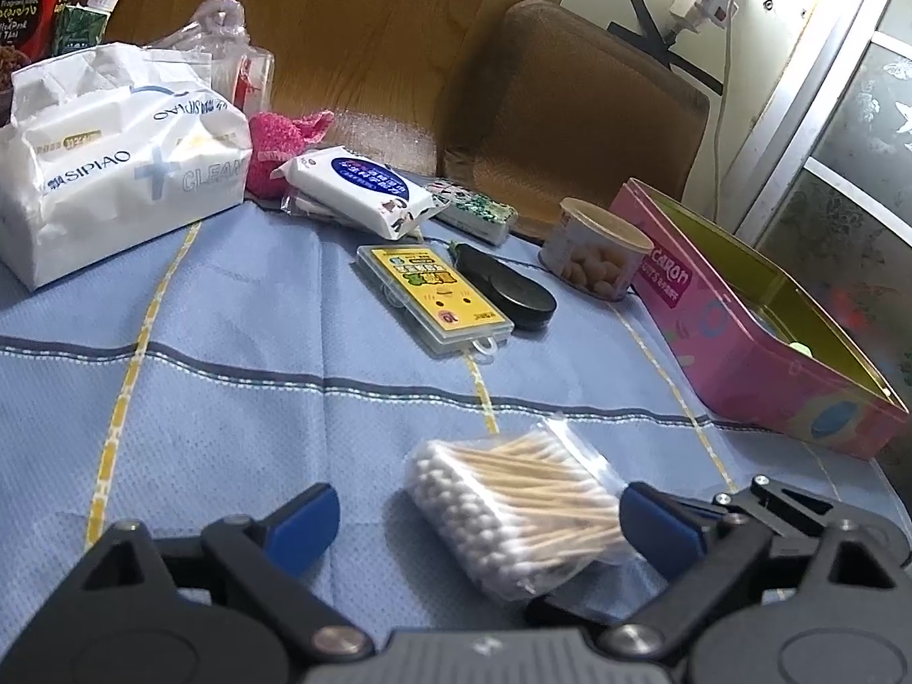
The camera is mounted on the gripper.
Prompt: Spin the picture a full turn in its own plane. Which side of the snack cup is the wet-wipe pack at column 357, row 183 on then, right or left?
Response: Left

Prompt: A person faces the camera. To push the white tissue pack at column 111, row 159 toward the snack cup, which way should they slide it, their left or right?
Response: Left

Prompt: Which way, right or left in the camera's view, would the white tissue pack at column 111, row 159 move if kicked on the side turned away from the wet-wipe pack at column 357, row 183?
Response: Right

